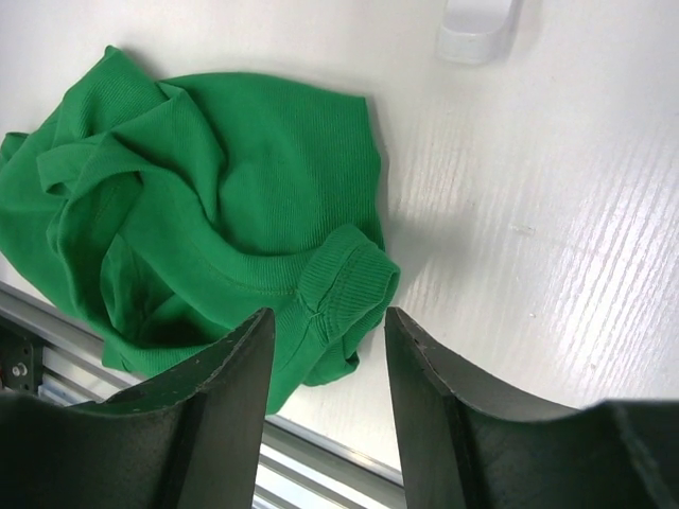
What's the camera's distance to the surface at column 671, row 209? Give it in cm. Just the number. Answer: 18.8
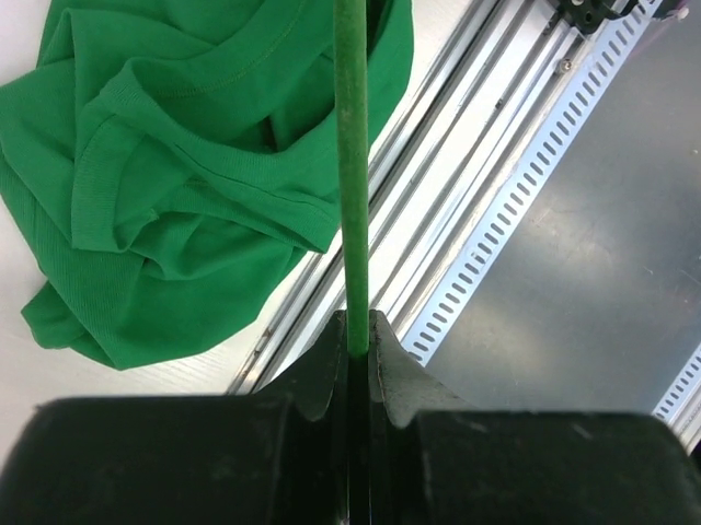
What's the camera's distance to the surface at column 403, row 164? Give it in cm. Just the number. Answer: 35.7
